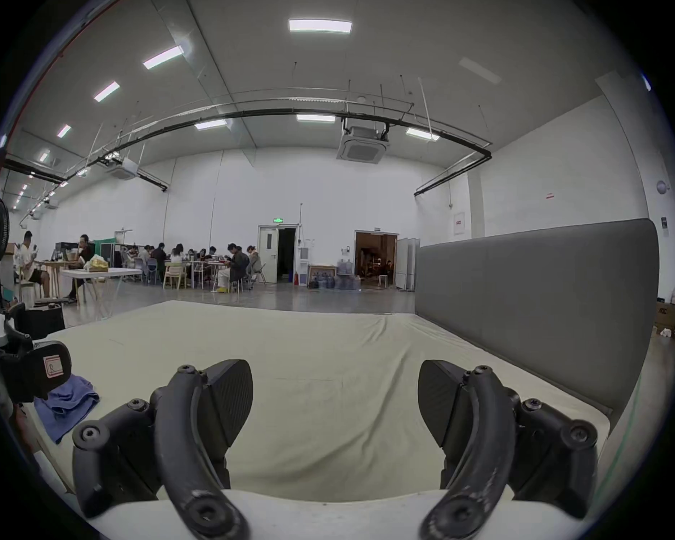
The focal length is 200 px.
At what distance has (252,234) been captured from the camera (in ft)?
22.66

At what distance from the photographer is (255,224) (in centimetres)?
690.6

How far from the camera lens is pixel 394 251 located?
306.32 inches

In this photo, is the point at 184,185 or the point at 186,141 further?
the point at 184,185

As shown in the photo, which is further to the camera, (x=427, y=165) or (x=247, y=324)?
(x=427, y=165)

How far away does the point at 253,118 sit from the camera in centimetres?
500.0

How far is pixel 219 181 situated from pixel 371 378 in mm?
8564

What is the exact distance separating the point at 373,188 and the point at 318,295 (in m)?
4.65

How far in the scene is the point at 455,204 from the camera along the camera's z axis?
7389mm

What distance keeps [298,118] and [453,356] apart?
22.381 feet

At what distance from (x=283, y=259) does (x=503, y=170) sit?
8790 mm

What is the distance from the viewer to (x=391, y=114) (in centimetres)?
447.6

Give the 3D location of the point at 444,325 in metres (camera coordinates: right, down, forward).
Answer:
(0.629, 0.324, 1.073)

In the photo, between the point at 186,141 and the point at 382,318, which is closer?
the point at 382,318

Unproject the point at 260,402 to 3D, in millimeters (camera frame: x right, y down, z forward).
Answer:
(-193, 335, 423)

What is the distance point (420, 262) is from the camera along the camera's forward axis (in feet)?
4.67

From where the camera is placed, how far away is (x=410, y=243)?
261.56 inches

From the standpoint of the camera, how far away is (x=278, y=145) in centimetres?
682.9

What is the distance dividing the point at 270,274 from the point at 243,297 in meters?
2.72

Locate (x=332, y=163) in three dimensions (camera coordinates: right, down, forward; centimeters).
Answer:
(-17.0, -407.0, 714.1)

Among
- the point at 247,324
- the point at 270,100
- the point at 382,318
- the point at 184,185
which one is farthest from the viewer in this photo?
the point at 184,185

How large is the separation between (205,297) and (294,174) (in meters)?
5.37

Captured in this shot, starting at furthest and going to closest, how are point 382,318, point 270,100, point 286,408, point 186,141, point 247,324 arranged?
1. point 186,141
2. point 270,100
3. point 382,318
4. point 247,324
5. point 286,408
